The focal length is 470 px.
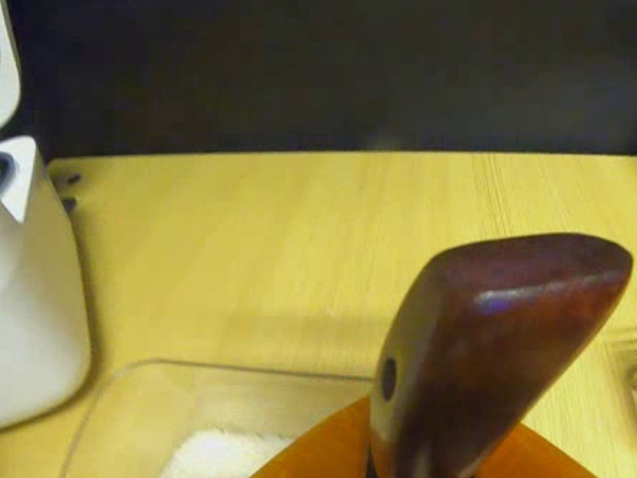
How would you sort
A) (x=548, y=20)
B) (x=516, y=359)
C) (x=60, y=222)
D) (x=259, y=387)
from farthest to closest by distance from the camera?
(x=60, y=222), (x=548, y=20), (x=259, y=387), (x=516, y=359)

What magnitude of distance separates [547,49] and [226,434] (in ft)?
1.558

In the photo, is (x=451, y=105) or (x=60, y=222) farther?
(x=451, y=105)

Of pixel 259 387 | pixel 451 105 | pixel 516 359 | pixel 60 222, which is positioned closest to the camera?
pixel 516 359

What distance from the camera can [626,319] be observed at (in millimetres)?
309

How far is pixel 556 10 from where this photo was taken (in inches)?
13.75

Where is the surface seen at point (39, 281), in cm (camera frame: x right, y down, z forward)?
(-20.8, 3.9, 29.6)

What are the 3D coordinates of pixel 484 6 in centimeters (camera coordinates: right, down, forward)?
(14.8, -24.7, 36.2)

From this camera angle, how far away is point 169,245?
486 mm

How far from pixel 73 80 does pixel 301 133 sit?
0.305m

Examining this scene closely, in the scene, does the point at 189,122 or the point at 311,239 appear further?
the point at 189,122

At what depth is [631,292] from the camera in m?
0.329

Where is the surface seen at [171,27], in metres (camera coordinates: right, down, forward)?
(-0.163, -0.240, 0.419)

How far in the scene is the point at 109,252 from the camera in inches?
19.28

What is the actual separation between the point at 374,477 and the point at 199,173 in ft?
1.781

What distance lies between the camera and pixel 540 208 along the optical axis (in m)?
0.440

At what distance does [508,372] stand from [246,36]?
1.493ft

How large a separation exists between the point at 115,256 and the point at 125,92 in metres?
0.223

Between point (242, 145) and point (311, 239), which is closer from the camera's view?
point (311, 239)

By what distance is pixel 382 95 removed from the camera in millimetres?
479

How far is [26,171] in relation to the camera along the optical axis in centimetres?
34.1

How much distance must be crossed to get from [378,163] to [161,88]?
28.4 centimetres

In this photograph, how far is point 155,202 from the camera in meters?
0.550
